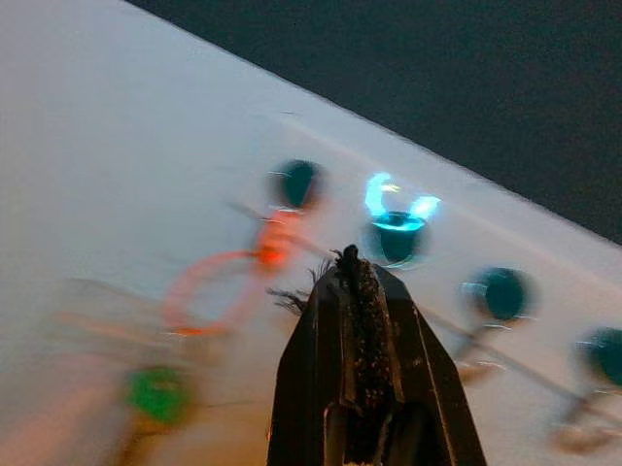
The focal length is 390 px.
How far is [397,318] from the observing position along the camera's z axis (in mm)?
81

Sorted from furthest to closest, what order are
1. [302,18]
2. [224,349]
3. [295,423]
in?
[302,18], [224,349], [295,423]

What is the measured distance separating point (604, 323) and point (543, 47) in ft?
0.414

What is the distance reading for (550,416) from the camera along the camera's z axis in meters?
0.150

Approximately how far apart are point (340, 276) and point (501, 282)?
96 mm

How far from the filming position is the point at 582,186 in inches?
6.69

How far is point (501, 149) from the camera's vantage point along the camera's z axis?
17.7cm

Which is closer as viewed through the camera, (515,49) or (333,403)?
(333,403)

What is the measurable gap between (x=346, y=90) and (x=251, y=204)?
7.3 cm

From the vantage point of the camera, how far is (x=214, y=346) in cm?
16.3

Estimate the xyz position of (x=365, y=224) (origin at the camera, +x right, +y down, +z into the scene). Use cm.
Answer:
(2.3, -0.2, 16.8)

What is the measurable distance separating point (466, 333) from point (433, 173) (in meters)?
0.069

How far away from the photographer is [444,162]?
0.177 m

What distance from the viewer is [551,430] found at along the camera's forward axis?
0.492 ft

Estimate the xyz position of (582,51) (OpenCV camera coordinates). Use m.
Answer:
(0.125, -0.082, 0.181)

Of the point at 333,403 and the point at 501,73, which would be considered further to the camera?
the point at 501,73

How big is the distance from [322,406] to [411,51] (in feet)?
0.585

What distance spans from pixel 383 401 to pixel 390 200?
113 millimetres

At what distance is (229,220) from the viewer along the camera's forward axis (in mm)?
172

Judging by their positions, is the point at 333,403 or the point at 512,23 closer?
the point at 333,403

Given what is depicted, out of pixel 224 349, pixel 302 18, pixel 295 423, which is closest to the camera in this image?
pixel 295 423

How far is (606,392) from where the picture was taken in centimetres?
15.1

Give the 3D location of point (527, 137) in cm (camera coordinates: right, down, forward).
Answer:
(9.8, -4.1, 17.7)
